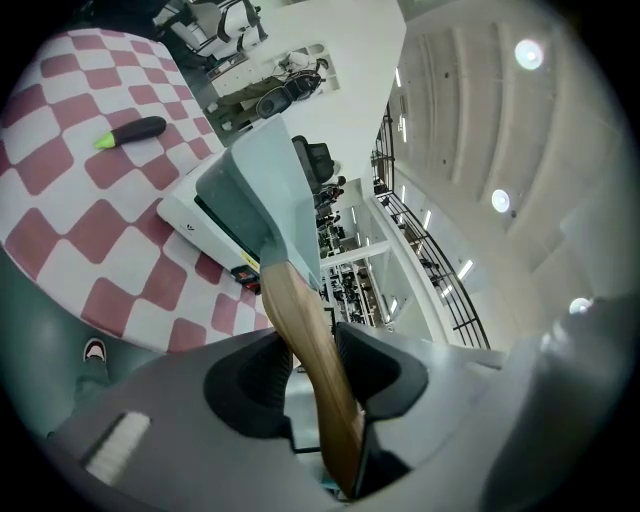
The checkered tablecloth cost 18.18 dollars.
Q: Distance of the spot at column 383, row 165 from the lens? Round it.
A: ~483 cm
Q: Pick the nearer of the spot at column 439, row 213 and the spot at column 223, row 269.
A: the spot at column 223, row 269
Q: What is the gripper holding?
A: The gripper is holding a wooden handle attached to a grey-blue object.
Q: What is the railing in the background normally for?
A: A railing is normally used to keep people from falling off an edge.
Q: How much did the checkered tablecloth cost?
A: The checkered tablecloth cost 18.18 dollars.
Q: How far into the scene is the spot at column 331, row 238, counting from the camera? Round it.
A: ~723 cm
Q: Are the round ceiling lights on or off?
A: The round ceiling lights are on.
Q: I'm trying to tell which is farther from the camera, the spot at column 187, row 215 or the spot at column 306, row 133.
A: the spot at column 306, row 133
